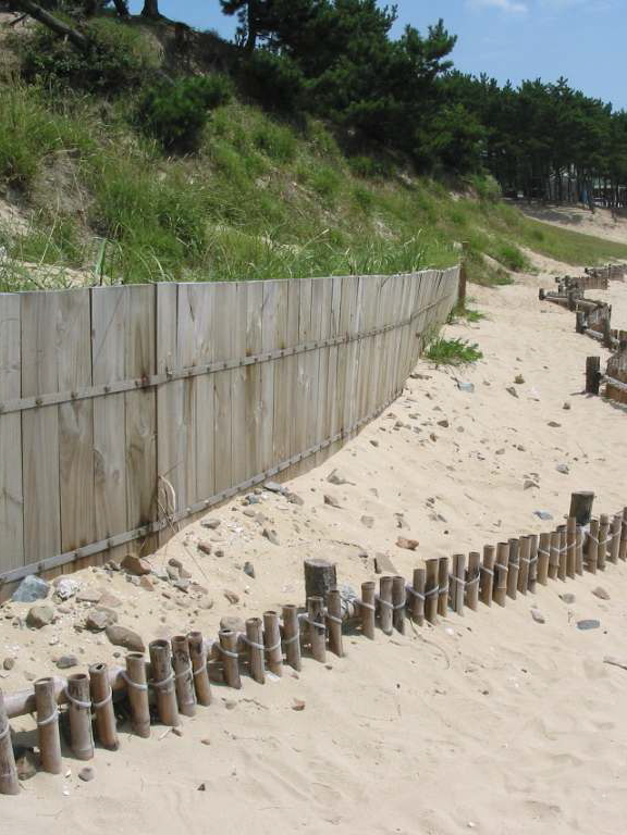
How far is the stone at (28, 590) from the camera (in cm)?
437.5
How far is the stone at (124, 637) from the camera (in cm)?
441.8
